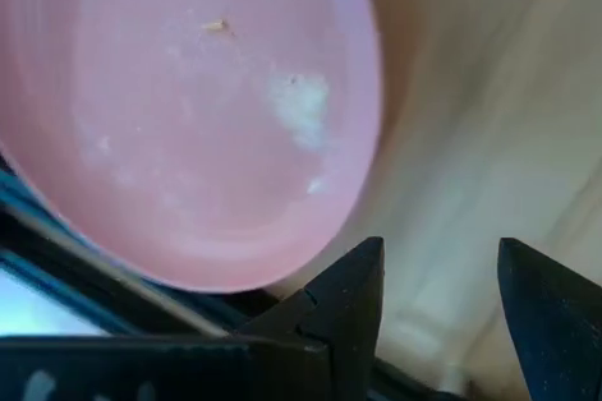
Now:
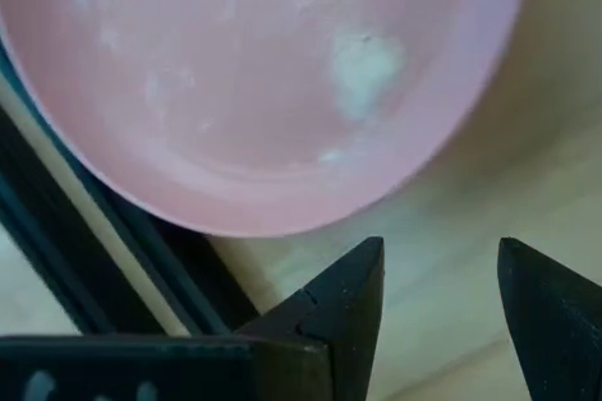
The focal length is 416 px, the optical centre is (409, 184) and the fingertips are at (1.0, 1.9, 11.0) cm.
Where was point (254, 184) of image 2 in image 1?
[268, 235]
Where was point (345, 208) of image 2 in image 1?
[336, 224]
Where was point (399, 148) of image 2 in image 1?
[353, 156]
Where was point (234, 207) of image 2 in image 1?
[260, 260]
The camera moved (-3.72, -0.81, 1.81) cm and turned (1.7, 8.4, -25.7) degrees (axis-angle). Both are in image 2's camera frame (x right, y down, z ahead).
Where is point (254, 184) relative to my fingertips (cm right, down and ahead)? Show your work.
Match in image 1: (268, 235)
Lens distortion: small
Corrected for the turn = (268, 235) rotated by (-1.7, -8.4, 25.7) degrees = (186, 166)
Parallax in x = 186 - 254 = -68 px
Pixels from centre = 186 - 409 = -223 px
Depth = (focal length · move right - pixels from centre · move ahead) / parallax = (416 · (-3.72) - (-223) · 1.81) / (-68) = (-1547.52 - (-403.63)) / (-68) = -1143.89 / (-68) = 16.8 cm
Right of the camera = (x - centre x) · depth / focal length = (254 - 409) · 16.8 / 416 = -6.3 cm
Down from the camera = (y - centre y) · depth / focal length = (184 - 184) · 16.8 / 416 = 0.0 cm
Offset = (right, down, depth) - fingertips = (-6.3, 0.0, 16.8) - (1.0, 1.9, 11.0) = (-7.3, -1.9, 5.8) cm
Would closing now pinch that exact spot? no
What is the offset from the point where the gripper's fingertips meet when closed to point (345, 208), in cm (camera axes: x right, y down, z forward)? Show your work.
Match in image 1: (336, 224)
Lens distortion: small
Corrected for the turn = (336, 224) rotated by (-1.7, -8.4, 25.7) degrees = (259, 187)
Parallax in x = 259 - 345 = -86 px
Pixels from centre = 259 - 409 = -150 px
Depth = (focal length · move right - pixels from centre · move ahead) / parallax = (416 · (-3.72) - (-150) · 1.81) / (-86) = (-1547.52 - (-271.5)) / (-86) = -1276.02 / (-86) = 14.8 cm
Right of the camera = (x - centre x) · depth / focal length = (345 - 409) · 14.8 / 416 = -2.3 cm
Down from the camera = (y - centre y) · depth / focal length = (208 - 184) · 14.8 / 416 = 0.9 cm
Offset = (right, down, depth) - fingertips = (-2.3, 0.9, 14.8) - (1.0, 1.9, 11.0) = (-3.3, -1.0, 3.8) cm
Would closing now pinch that exact spot? no
